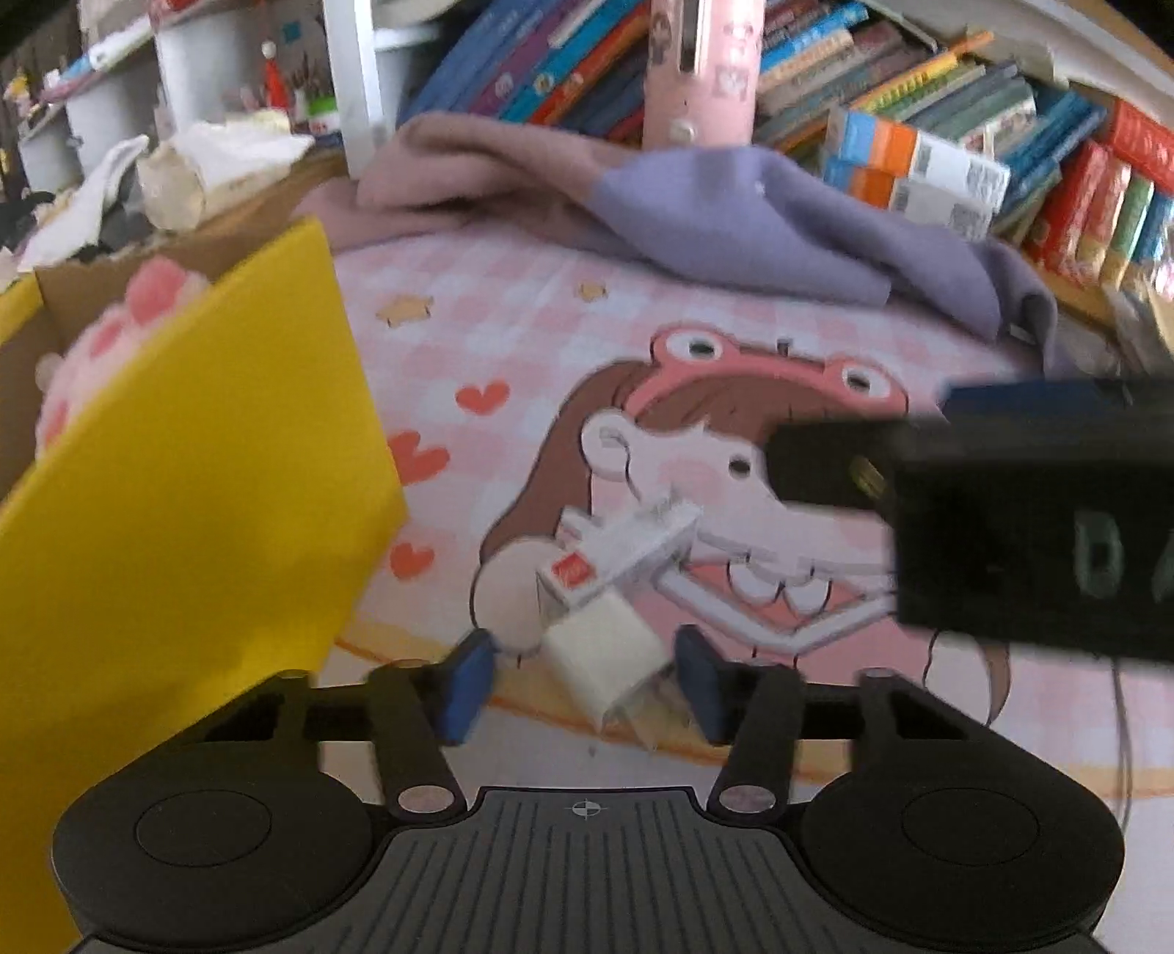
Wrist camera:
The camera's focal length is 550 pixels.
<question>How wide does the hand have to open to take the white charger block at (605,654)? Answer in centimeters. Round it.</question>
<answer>3 centimeters</answer>
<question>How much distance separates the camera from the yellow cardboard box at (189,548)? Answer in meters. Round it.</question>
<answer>0.10 meters</answer>
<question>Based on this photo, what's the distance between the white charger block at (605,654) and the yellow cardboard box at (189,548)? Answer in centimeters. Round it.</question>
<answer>11 centimeters</answer>
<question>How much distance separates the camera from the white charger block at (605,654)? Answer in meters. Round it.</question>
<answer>0.14 meters</answer>
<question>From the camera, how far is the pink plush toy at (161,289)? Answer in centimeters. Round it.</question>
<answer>10 centimeters</answer>
